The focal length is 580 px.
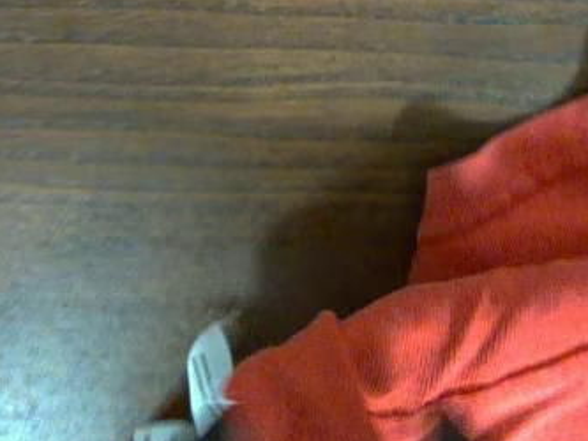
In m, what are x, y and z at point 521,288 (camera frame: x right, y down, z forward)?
(0.044, 0.013, 0.106)

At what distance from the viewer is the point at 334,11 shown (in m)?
0.12

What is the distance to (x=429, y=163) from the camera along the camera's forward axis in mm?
132

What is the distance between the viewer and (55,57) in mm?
128

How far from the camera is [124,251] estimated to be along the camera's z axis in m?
0.14

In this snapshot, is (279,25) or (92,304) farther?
(92,304)

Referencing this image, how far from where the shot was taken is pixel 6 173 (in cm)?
13.7

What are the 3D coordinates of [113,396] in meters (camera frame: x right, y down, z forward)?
(-0.047, 0.047, 0.155)

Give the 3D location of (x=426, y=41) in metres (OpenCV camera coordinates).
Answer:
(0.029, -0.039, 0.123)

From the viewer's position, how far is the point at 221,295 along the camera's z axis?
14.5 centimetres

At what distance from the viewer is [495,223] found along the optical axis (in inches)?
4.85

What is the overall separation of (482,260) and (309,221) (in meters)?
0.04

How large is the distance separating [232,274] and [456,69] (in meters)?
0.07

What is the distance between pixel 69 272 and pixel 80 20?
0.06 metres

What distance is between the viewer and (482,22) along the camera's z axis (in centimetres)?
12.2

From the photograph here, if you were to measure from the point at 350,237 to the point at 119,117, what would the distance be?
6.0cm

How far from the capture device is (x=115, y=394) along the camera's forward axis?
0.15 metres

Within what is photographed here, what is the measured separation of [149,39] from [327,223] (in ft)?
0.19
